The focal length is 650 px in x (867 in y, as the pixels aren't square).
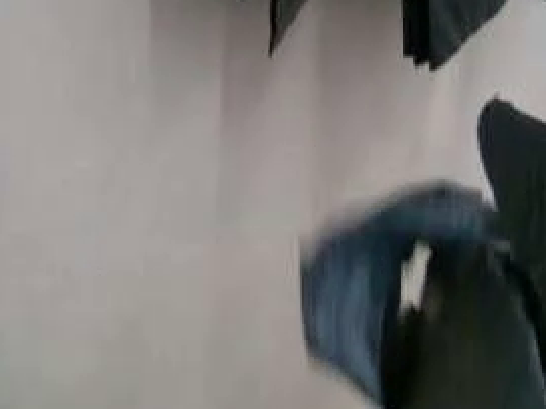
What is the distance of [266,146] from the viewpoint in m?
0.478

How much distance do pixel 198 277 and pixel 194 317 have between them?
0.031m

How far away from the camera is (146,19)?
1.289 feet

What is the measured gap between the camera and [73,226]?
0.440 meters

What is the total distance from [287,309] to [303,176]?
102 millimetres

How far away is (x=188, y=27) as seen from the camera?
40.8 centimetres

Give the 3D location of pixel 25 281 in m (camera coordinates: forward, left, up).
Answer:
(0.443, 0.174, -0.042)

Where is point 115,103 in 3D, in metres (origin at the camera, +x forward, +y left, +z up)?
(0.411, 0.102, 0.048)

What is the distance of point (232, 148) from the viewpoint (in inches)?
18.39

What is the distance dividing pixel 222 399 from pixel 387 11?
0.286 meters

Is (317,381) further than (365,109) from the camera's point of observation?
Yes

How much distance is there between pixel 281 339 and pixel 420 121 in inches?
7.09

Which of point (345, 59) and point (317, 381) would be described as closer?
point (345, 59)

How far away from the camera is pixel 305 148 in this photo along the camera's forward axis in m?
0.495

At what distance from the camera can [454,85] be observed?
52.7 centimetres

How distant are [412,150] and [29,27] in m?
0.310

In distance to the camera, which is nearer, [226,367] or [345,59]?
[345,59]

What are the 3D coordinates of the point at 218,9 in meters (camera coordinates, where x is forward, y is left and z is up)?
(0.412, 0.035, 0.093)

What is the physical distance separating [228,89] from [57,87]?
11.7 centimetres

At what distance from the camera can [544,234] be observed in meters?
0.114

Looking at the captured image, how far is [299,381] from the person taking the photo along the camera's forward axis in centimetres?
61.8
